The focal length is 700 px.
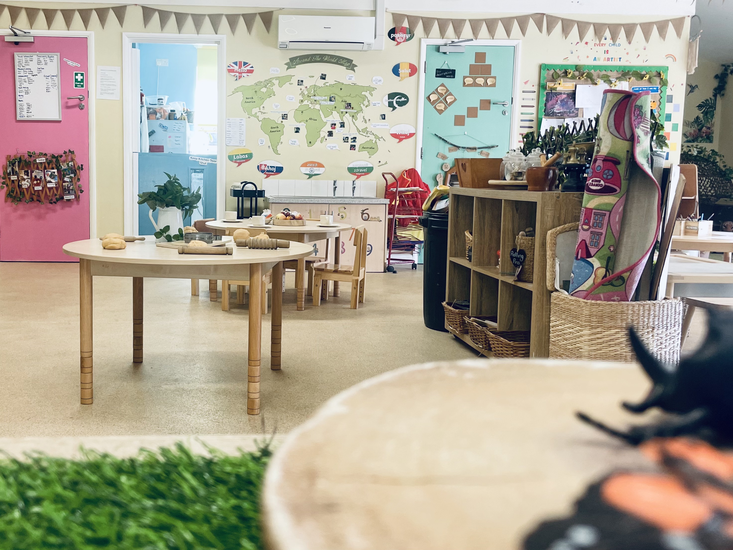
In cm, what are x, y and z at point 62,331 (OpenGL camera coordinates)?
(-174, -33, -391)

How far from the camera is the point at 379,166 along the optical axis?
7310mm

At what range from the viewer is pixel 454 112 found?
7249mm

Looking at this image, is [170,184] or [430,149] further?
[430,149]

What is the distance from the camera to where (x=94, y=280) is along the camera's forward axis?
5.75 metres

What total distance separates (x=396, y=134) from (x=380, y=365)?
4.28m

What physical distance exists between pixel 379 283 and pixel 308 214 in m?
1.04

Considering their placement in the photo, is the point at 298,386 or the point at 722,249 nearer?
the point at 298,386

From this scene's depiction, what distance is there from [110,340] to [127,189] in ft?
12.1

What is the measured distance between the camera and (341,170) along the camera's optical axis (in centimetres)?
729

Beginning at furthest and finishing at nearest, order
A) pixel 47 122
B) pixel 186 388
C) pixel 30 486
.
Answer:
1. pixel 47 122
2. pixel 186 388
3. pixel 30 486

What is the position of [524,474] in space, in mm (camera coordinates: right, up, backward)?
(168, -213, -755)

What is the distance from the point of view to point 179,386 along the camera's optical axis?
2.99 meters

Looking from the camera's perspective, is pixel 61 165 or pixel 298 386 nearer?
pixel 298 386

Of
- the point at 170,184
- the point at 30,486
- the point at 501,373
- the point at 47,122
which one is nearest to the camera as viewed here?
the point at 501,373

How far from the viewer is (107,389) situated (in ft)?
9.53

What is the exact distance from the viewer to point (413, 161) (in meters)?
7.31

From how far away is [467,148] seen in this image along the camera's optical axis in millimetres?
7338

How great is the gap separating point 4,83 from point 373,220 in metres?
3.90

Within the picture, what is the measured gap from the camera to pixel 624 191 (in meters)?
2.64

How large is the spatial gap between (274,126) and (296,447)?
6.61 metres

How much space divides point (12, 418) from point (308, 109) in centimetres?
517

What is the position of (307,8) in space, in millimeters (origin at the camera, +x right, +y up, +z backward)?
(-594, 2661, -6946)
